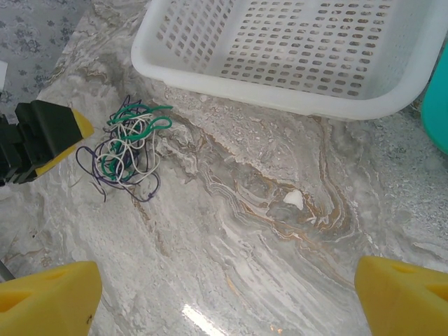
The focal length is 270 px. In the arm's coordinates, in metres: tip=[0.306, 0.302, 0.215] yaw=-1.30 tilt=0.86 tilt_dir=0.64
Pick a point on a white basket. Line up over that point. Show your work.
White basket: pixel (365, 54)
Spot straight below the gripper: (307, 265)
Gap right in the picture ≈ 0.087 m
Gap up in the picture ≈ 0.212 m
Picture right, in the arm's axes = (cos(yaw), sin(yaw)) = (cos(-1.30), sin(-1.30)) = (0.267, -0.964)
Picture up, in the arm's axes = (-sin(yaw), cos(yaw)) = (0.964, 0.267)
Move = gap right × picture right + gap up × picture up = 0.087 × (0.267, -0.964) + 0.212 × (0.964, 0.267) = (0.228, -0.027) m
Goal = tip + move = (0.306, 0.302) + (0.228, -0.027) = (0.534, 0.275) m
Length of the move = √(0.228² + (-0.027)²) = 0.230 m
Lined up already (within 0.02 m)? 0.230 ≥ 0.02, so no
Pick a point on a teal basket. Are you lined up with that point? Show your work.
Teal basket: pixel (435, 110)
Spot straight below the gripper: (307, 265)
Gap right in the picture ≈ 0.099 m
Gap up in the picture ≈ 0.086 m
Picture right, in the arm's axes = (cos(yaw), sin(yaw)) = (cos(-1.30), sin(-1.30)) = (0.267, -0.964)
Picture up, in the arm's axes = (-sin(yaw), cos(yaw)) = (0.964, 0.267)
Move = gap right × picture right + gap up × picture up = 0.099 × (0.267, -0.964) + 0.086 × (0.964, 0.267) = (0.109, -0.072) m
Goal = tip + move = (0.306, 0.302) + (0.109, -0.072) = (0.415, 0.230) m
Length of the move = √(0.109² + (-0.072)²) = 0.131 m
Lined up (within 0.02 m)? 0.131 ≥ 0.02, so no
